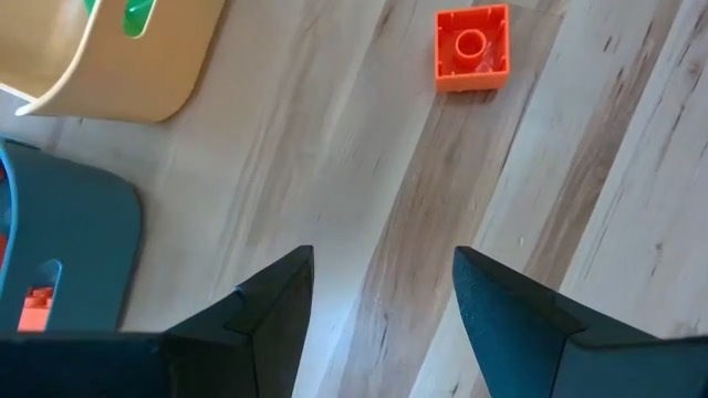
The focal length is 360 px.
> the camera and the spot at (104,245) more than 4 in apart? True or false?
true
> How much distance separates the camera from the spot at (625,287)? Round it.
6 in
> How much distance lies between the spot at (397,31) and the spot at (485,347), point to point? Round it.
6 in
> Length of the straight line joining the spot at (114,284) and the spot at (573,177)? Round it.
10 in
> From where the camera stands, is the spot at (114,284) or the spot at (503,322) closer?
the spot at (503,322)
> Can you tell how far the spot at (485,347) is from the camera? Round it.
3 in
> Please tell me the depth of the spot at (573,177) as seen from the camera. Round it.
7 in
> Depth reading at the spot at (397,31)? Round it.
7 in
